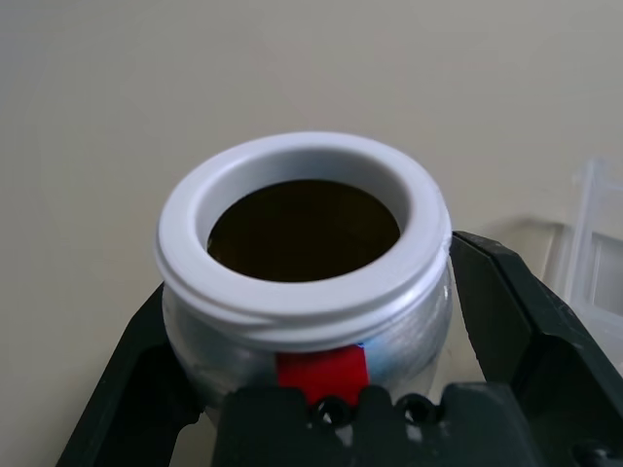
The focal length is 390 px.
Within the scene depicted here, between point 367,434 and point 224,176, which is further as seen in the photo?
point 224,176

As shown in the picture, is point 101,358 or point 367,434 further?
point 101,358

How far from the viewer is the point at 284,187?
0.092 meters

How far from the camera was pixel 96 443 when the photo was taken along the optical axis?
6.2 centimetres

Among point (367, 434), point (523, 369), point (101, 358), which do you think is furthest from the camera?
point (101, 358)

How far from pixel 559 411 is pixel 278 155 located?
7.7cm

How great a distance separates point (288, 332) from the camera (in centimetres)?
6.2

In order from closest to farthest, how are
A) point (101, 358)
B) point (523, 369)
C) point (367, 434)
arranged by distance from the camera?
point (367, 434), point (523, 369), point (101, 358)

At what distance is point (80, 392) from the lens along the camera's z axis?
152 millimetres

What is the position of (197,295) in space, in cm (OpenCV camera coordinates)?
(-2.0, 1.0, 6.5)

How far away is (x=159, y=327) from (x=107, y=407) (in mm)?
19

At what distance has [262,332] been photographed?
6.3 cm

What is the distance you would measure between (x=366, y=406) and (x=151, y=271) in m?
0.161

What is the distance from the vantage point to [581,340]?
0.233ft

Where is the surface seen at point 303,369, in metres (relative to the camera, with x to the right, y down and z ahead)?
(-0.002, 0.023, 0.066)

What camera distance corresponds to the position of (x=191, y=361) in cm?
7.6

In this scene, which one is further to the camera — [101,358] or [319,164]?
[101,358]

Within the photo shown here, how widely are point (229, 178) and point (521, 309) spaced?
2.72 inches

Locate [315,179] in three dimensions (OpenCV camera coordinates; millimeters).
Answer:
(1, -13, 92)

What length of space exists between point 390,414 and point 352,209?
0.159 ft

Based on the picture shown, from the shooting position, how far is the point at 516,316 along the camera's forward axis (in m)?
0.080

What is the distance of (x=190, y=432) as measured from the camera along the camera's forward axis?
5.55 inches

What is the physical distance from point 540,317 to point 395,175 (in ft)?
0.134
